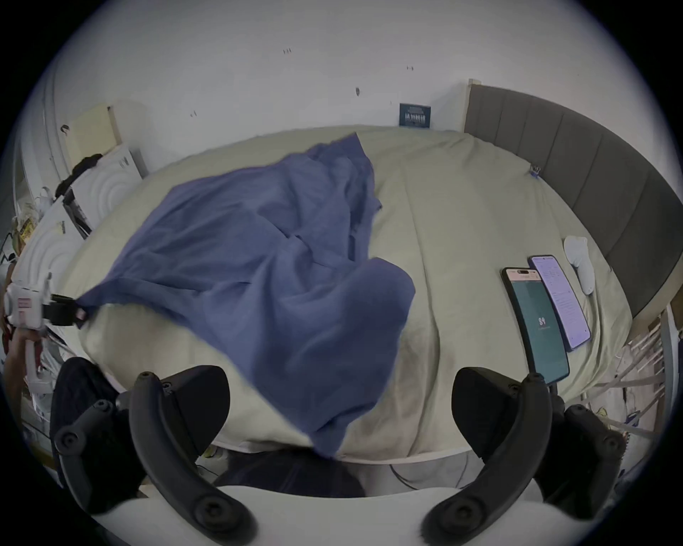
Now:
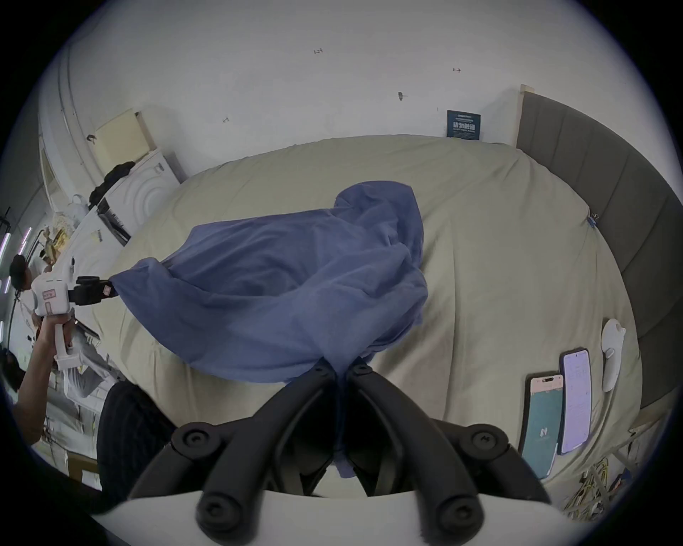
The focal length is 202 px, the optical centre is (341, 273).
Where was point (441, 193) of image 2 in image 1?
[391, 154]
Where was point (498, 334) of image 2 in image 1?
[459, 235]
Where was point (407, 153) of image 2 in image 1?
[361, 133]
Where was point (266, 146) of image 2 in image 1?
[229, 139]
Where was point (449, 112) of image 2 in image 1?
[402, 105]
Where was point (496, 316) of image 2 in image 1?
[453, 223]
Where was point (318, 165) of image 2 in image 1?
[280, 144]
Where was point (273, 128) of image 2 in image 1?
[236, 122]
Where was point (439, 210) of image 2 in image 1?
[390, 162]
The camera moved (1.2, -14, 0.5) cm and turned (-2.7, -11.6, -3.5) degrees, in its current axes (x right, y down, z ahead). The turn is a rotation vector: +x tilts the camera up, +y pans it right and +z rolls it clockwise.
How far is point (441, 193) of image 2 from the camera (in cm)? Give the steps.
Match in image 1: (391, 154)
Lens distortion: too large to triangulate
Depth by eye: about 40.2 cm
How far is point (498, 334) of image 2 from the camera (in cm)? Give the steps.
Match in image 1: (459, 235)
Lens distortion: too large to triangulate
Depth by eye: about 21.7 cm
